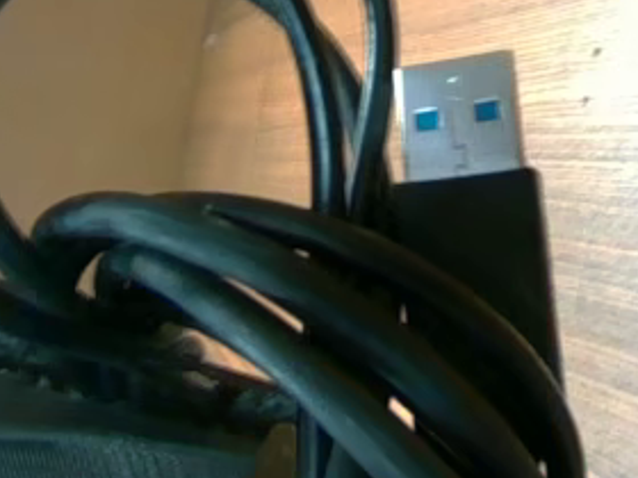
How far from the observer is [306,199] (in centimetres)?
51.1

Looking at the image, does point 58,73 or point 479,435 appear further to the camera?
point 58,73

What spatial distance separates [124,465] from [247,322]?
3.1 cm

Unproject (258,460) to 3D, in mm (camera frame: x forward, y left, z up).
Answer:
(82, 6, -24)

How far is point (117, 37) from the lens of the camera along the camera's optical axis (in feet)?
2.650

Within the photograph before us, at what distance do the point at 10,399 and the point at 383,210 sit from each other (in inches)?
2.23

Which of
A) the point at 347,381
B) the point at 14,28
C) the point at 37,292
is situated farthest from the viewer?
the point at 14,28

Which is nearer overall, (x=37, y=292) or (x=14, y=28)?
(x=37, y=292)

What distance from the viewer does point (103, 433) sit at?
9.7cm

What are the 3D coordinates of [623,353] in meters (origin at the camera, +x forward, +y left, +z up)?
(0.251, -0.102, -0.038)

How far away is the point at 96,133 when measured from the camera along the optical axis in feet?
2.674

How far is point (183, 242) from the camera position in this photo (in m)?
0.085

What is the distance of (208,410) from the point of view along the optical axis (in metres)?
0.111

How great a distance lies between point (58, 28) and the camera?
783mm

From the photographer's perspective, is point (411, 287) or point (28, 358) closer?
point (411, 287)

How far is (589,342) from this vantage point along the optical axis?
0.869 feet

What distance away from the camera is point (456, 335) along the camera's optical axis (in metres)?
0.089

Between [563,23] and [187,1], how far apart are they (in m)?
0.616

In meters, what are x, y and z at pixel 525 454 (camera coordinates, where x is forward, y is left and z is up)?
(0.079, -0.022, -0.023)

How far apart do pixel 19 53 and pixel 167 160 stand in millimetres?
195

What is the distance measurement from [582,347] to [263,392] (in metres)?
0.185

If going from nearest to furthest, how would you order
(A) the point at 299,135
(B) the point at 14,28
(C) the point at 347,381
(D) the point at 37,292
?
1. (C) the point at 347,381
2. (D) the point at 37,292
3. (A) the point at 299,135
4. (B) the point at 14,28

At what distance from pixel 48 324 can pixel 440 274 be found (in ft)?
0.193
